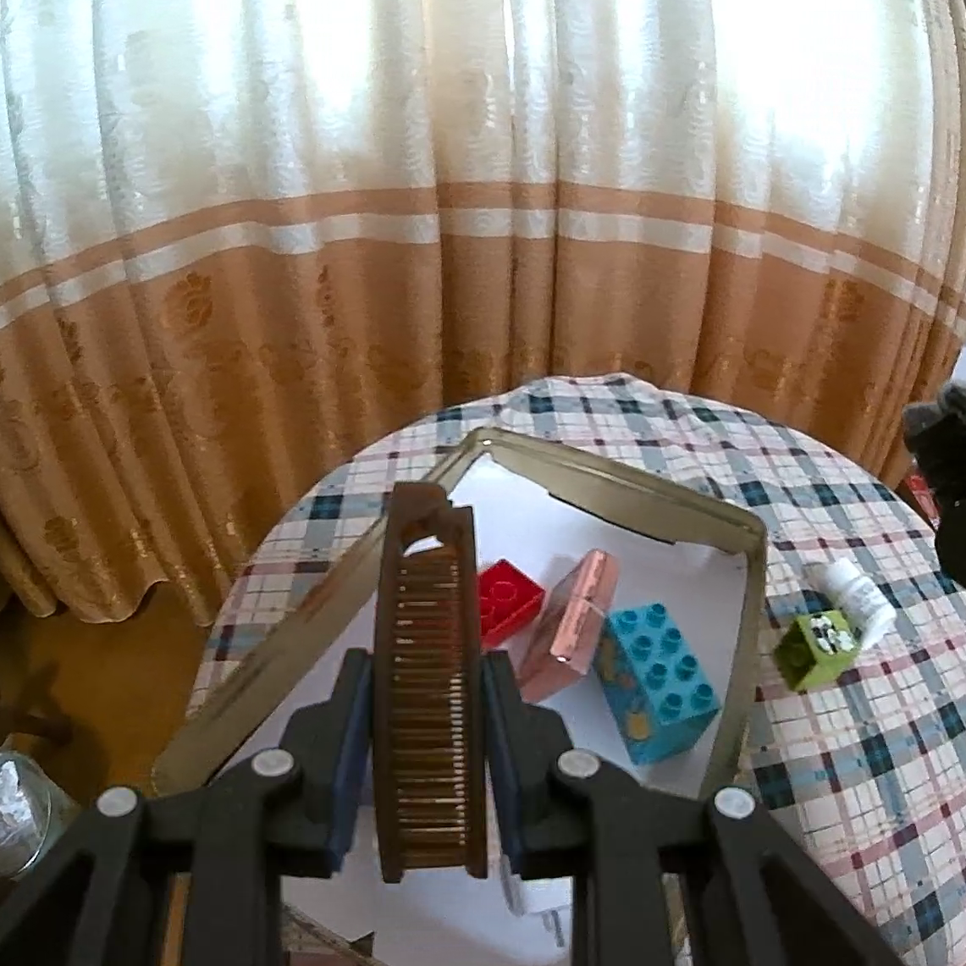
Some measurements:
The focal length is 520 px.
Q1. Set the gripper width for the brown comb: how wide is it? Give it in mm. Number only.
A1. 23

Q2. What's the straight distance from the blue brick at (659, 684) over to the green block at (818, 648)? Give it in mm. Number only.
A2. 116

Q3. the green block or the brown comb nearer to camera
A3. brown comb

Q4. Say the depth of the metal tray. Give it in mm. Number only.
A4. 219

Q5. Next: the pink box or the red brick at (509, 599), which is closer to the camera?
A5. pink box

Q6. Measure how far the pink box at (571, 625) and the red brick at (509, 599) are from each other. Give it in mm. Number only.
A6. 43

